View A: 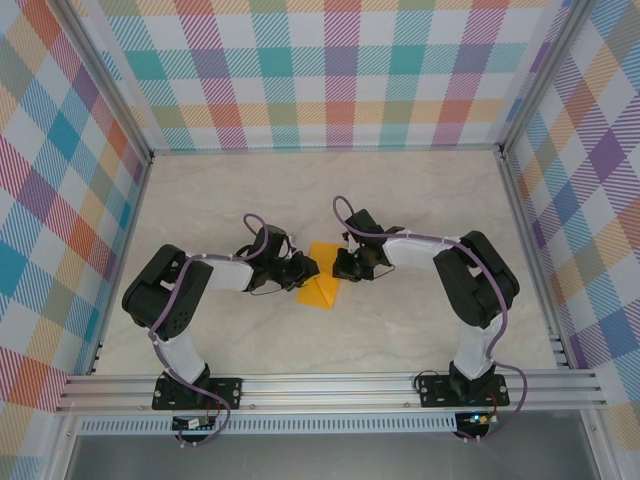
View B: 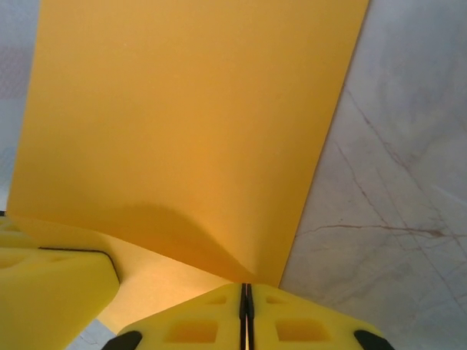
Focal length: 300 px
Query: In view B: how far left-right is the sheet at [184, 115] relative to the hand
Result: left by 1.9cm
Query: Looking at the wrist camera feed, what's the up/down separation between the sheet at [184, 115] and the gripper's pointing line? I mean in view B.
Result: up by 5.1cm
